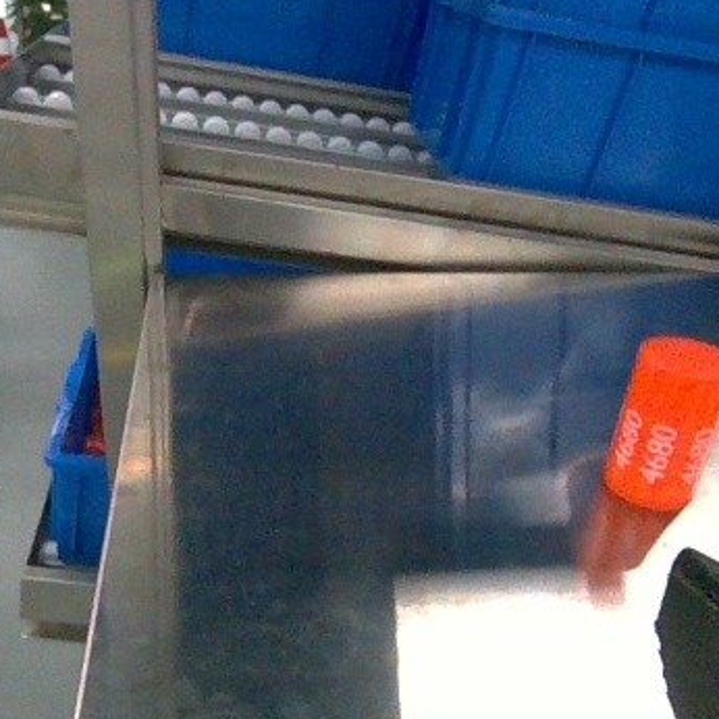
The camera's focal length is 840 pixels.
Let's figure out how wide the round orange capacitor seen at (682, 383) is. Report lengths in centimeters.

5 cm

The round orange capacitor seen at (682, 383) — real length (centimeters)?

9 cm

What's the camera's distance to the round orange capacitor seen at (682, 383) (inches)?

16 in

